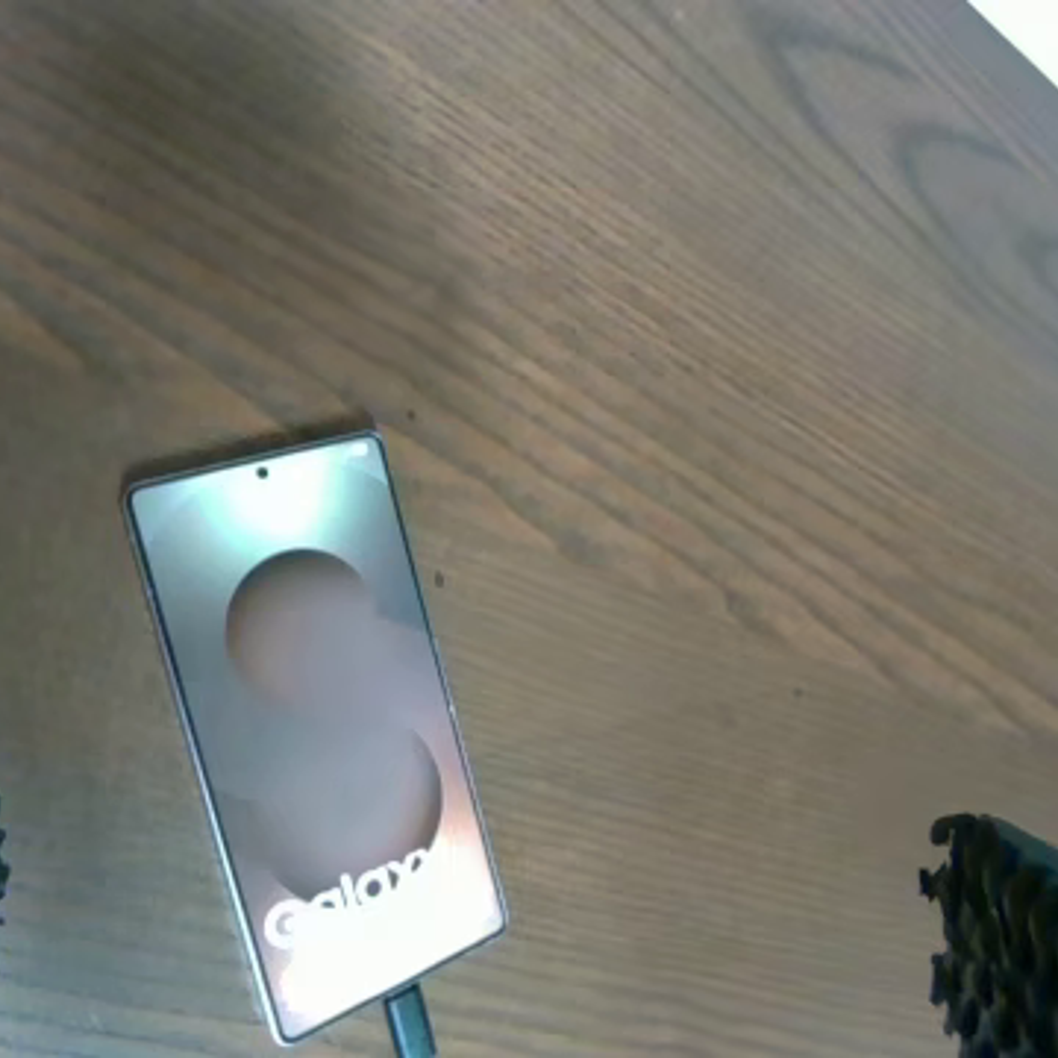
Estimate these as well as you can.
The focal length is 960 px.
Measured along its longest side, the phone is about 6.3 in.
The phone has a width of 3.0 in.
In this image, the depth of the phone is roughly 10.8 in.
